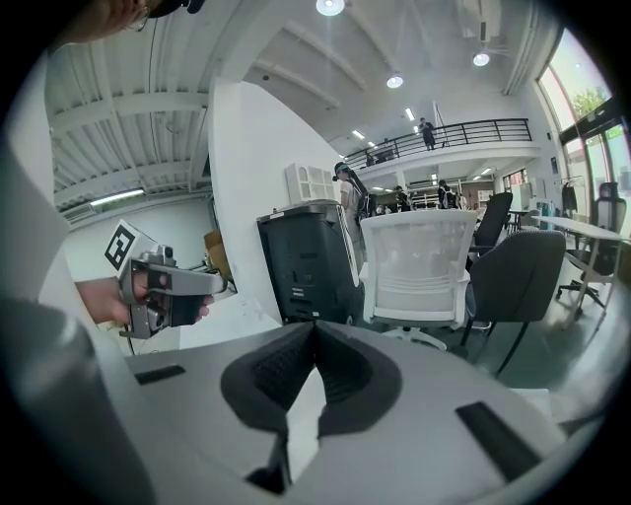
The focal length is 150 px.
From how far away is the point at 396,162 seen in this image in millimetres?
4185

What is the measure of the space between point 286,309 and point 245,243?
0.631 metres

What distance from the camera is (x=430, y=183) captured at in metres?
4.345

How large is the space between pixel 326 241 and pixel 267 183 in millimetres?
1589

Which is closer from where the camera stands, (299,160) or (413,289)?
(413,289)

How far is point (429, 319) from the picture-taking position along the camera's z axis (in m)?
0.519

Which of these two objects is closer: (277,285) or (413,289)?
(413,289)

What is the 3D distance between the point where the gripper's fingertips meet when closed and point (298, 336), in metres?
0.021

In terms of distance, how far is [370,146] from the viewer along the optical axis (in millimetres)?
4670

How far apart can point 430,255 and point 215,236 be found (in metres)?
2.177

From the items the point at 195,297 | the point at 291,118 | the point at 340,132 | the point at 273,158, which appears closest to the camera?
the point at 195,297

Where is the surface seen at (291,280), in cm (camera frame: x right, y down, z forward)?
(-17.5, 23.0, 108.1)

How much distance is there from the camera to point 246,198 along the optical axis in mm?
1003

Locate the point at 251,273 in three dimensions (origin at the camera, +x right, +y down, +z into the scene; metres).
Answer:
(-0.471, 0.180, 1.056)

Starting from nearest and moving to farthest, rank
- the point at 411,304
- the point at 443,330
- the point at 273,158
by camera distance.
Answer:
the point at 411,304
the point at 443,330
the point at 273,158

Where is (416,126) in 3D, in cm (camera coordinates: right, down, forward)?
(343.3, -415.8, 356.9)

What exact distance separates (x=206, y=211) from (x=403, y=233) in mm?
3694

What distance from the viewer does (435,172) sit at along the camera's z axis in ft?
13.101

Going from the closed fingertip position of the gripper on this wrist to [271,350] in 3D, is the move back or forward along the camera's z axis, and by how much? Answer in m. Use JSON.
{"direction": "back", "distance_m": 0.044}

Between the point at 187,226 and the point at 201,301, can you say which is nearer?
the point at 201,301

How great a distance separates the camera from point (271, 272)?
46.04 inches

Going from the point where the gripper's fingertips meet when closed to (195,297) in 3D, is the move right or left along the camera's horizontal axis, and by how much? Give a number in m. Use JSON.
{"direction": "left", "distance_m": 0.169}

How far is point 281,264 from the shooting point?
108.8 centimetres

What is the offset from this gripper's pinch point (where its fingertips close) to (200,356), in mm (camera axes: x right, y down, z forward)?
(-42, -7, -61)

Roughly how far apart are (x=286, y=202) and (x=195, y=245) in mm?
2199

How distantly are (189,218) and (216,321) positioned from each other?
2994 millimetres

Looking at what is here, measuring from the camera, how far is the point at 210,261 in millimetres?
1887
